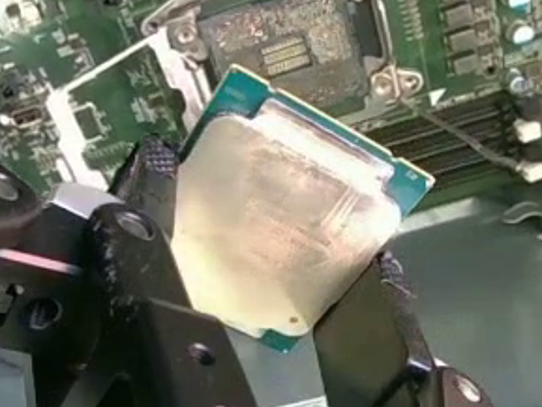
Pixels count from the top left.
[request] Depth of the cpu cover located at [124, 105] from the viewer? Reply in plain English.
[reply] The z-distance from the camera to the cpu cover located at [124, 105] is 0.321 m.
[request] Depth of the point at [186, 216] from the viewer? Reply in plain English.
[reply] The z-distance from the camera to the point at [186, 216] is 0.142 m.
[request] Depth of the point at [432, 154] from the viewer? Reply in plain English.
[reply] The z-distance from the camera to the point at [432, 154] is 0.338 m.
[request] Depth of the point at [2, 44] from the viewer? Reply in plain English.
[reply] The z-distance from the camera to the point at [2, 44] is 0.305 m.
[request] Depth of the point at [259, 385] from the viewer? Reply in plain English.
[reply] The z-distance from the camera to the point at [259, 385] is 0.288 m.
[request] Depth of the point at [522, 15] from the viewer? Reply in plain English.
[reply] The z-distance from the camera to the point at [522, 15] is 0.311 m.
